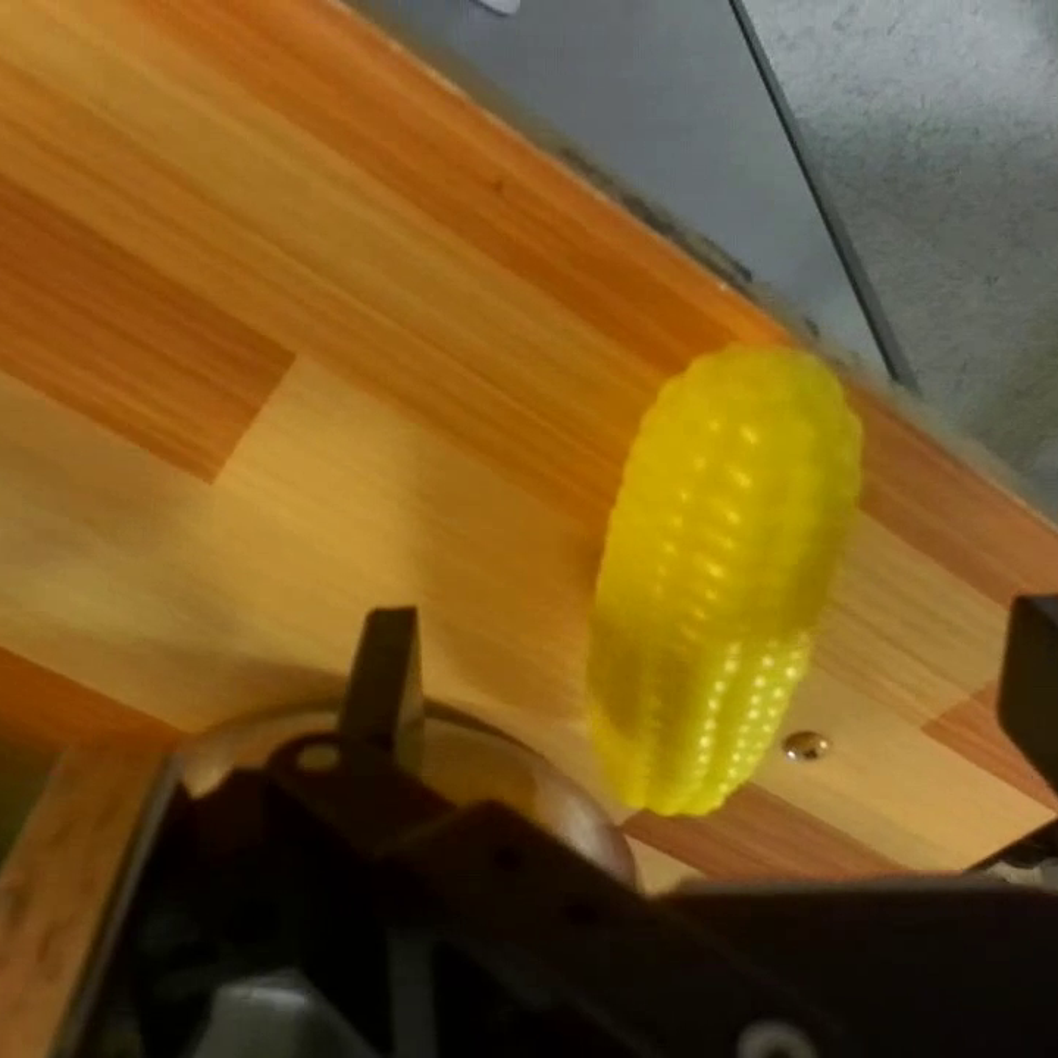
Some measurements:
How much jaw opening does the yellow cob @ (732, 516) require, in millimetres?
roughly 32mm

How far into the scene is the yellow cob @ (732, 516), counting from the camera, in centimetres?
roughly 14.2cm

